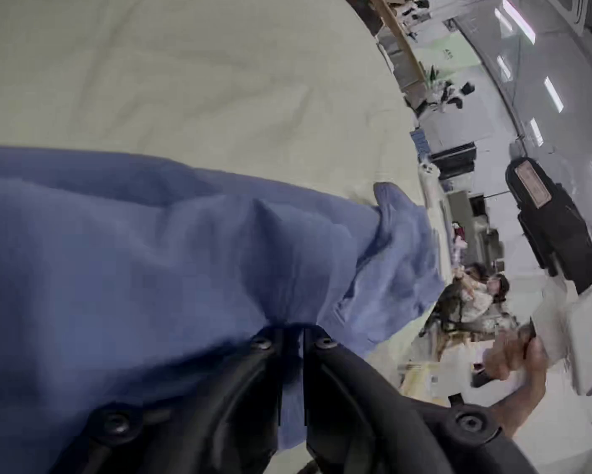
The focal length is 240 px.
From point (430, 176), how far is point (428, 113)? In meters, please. about 3.938 meters
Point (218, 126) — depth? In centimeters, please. about 10.5 centimeters
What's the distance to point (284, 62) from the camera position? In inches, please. about 6.3 inches
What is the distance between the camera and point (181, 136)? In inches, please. about 3.5 inches
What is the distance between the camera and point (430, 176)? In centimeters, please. about 55.9 centimeters
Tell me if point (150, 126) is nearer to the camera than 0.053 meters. no
